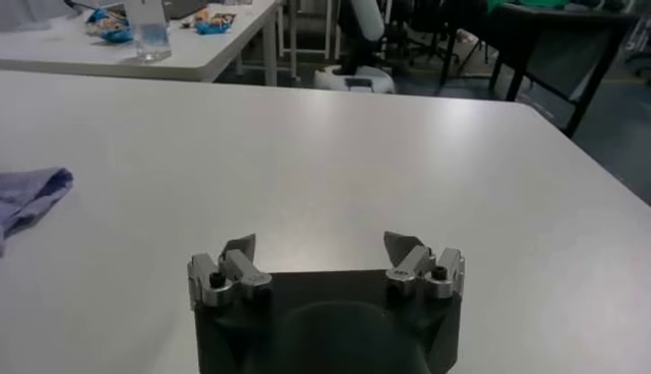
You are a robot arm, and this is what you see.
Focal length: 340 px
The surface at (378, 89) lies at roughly 2.24 m from the camera.
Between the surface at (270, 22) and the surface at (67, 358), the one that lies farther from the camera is the surface at (270, 22).
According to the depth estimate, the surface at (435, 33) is 3.48 m from the camera.
